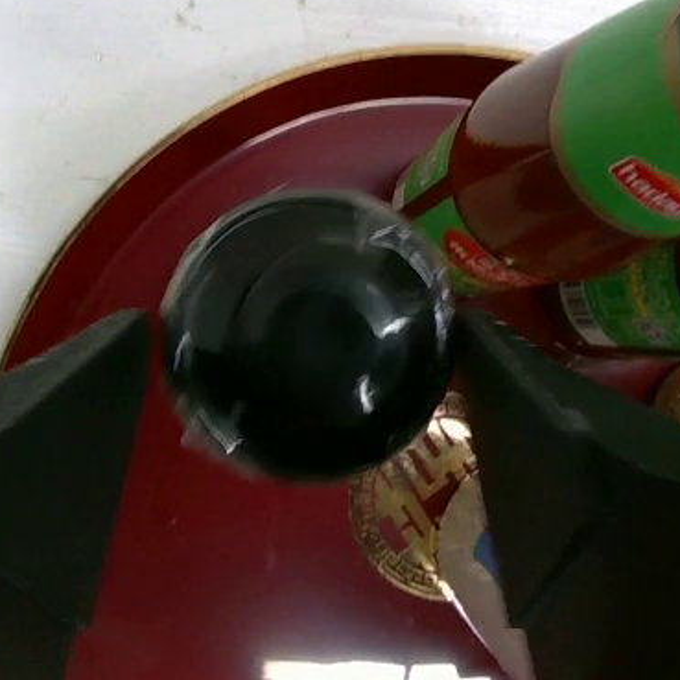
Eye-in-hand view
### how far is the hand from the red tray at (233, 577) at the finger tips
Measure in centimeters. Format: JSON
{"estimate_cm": 12.8}

